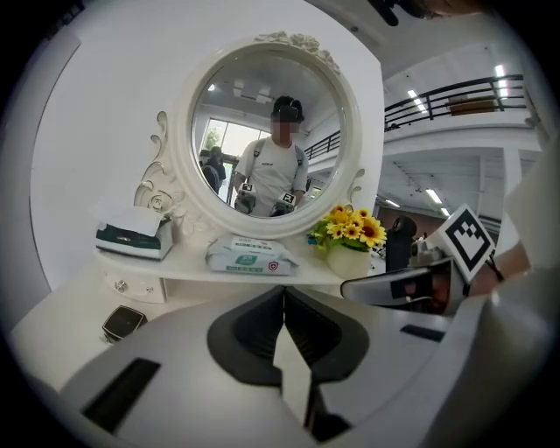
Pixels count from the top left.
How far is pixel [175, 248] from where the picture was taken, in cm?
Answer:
Close to 26.3 cm.
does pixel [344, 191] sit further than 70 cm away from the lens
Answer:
No.
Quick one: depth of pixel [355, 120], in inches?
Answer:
About 13.3 in.
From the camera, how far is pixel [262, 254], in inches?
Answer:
10.0 in from the camera.
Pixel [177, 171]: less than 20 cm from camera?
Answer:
No.
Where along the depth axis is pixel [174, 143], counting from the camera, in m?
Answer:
Its depth is about 0.223 m.
